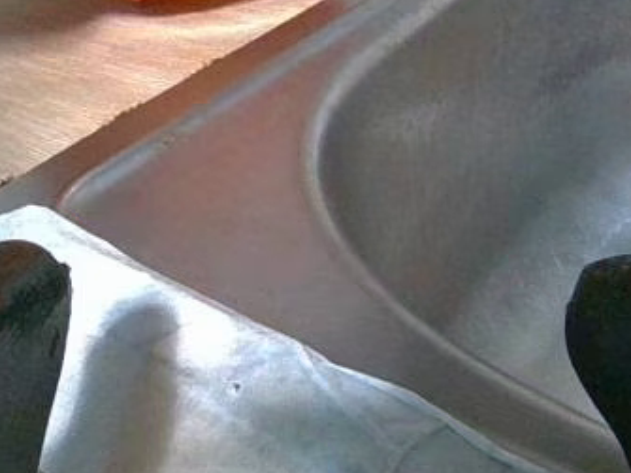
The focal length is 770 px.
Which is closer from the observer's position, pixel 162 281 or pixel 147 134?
pixel 162 281

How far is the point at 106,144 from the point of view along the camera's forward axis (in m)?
0.20

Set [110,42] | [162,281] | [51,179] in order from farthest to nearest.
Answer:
[110,42], [51,179], [162,281]

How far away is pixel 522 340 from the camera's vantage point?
0.35 meters

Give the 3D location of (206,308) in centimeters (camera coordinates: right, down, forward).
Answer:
(-1.9, 1.2, 13.1)

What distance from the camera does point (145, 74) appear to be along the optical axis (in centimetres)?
23.5

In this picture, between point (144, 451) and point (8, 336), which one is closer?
point (8, 336)

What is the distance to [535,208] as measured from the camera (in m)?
0.37

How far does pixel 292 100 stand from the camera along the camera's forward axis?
0.21m

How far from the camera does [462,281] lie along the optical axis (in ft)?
1.07

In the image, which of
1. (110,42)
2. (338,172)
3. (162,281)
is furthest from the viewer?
(110,42)

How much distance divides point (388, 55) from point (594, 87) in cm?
17.7

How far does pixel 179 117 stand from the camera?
204mm

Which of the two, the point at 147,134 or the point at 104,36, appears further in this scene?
the point at 104,36

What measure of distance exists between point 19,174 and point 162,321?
3.42 inches

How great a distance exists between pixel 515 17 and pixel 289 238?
19.6cm

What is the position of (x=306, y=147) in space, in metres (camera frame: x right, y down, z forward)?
(-0.003, -0.023, 0.195)

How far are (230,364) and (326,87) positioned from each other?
0.12 m

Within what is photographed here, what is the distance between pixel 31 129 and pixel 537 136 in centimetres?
23.5

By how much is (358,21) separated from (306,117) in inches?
2.37

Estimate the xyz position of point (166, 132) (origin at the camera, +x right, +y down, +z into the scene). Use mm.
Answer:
(-40, -28, 198)

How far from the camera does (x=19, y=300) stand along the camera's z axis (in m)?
0.08

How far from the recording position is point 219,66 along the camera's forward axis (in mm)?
228
